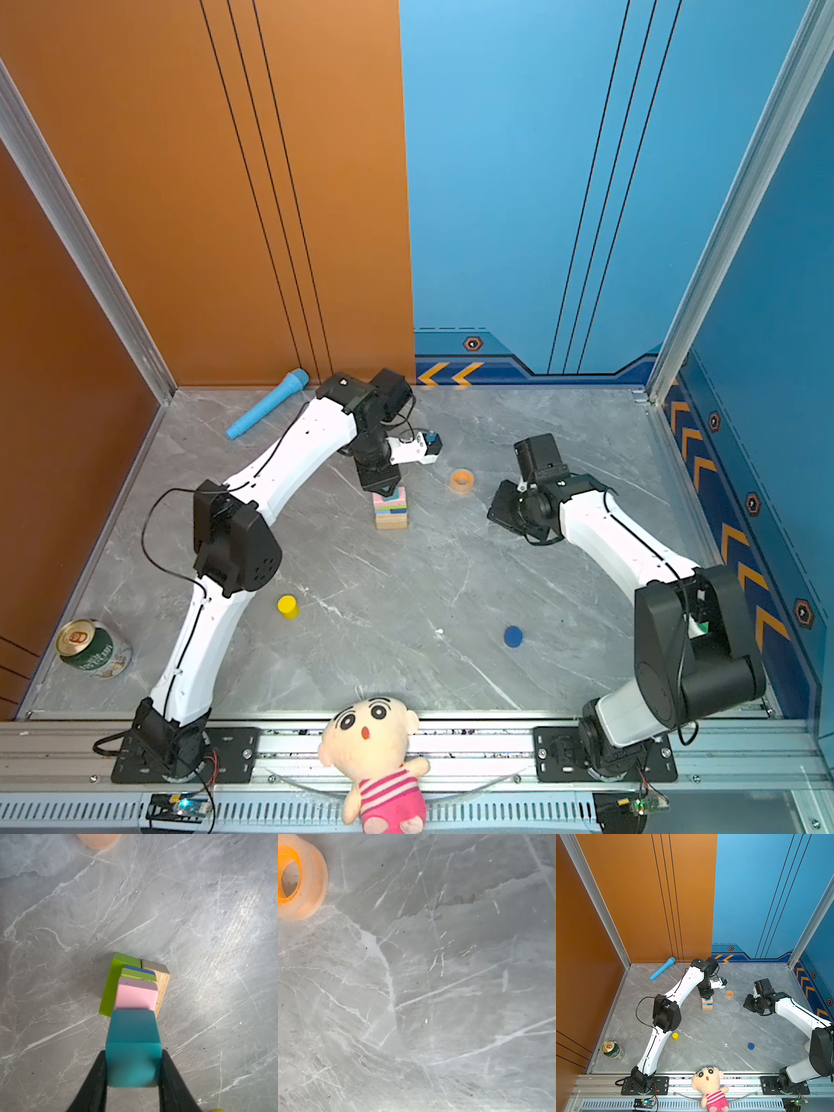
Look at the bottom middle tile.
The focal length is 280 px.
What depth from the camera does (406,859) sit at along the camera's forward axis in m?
0.17

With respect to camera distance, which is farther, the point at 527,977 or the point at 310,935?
the point at 310,935

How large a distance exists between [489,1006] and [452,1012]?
0.02 metres

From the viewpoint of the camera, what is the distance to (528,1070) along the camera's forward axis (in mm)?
161

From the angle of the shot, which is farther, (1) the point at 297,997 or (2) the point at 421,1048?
(1) the point at 297,997

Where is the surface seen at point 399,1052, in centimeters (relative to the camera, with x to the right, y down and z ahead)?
(-1.2, 4.8, 17.9)

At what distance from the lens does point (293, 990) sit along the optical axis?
19.8 cm

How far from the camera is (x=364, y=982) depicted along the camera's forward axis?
0.599 ft

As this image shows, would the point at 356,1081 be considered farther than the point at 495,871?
Yes

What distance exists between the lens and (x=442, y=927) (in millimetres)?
168

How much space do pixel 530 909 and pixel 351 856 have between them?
111 mm

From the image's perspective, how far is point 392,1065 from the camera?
0.594 feet

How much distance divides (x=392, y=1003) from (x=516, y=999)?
0.233 ft

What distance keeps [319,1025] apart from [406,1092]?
75 millimetres

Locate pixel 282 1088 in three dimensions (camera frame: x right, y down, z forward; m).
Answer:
(-0.109, 0.088, 0.207)

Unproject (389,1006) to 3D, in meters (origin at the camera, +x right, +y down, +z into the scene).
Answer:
(-0.019, 0.021, 0.179)

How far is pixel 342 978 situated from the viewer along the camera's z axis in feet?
0.61

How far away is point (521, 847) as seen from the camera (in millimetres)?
156

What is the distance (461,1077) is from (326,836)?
6.68 inches

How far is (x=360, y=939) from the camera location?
0.595 feet
